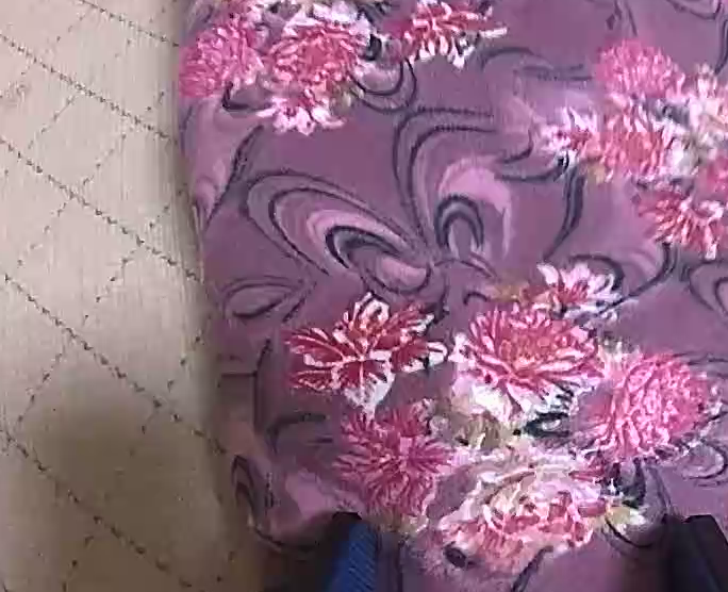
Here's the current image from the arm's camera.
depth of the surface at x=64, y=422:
16.7 centimeters
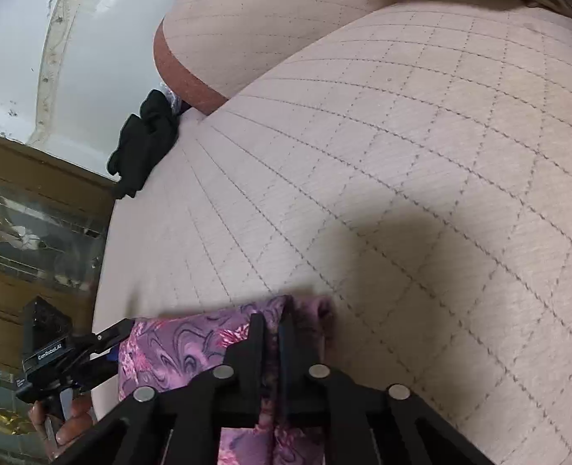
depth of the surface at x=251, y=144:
24.7 centimeters
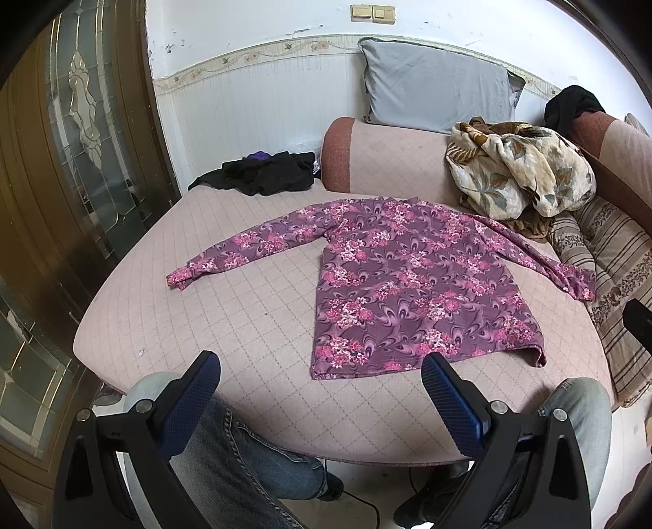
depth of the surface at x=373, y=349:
35.8 centimeters
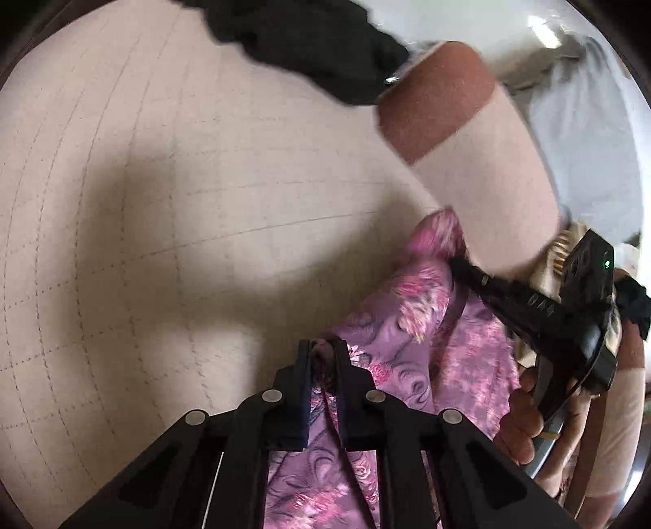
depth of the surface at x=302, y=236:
20.7 centimeters
